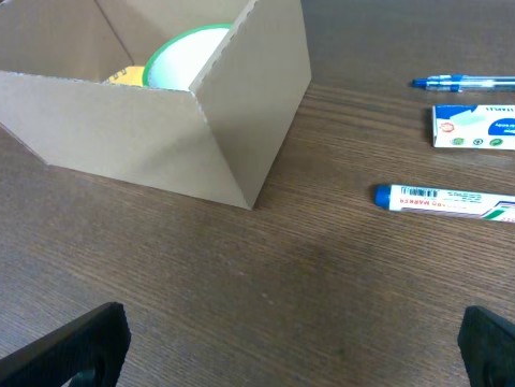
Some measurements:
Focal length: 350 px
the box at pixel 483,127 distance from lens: 22.3 cm
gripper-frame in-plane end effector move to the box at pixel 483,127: right by 12.0 cm, up by 1.6 cm
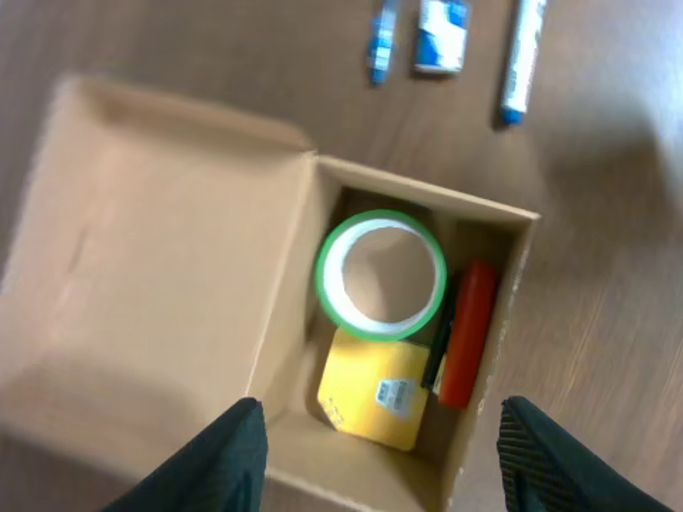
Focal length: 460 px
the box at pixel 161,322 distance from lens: 28.2 cm
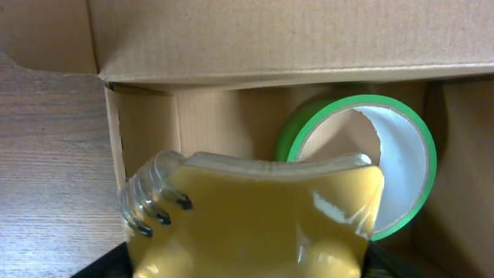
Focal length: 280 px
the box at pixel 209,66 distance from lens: 9.4 cm
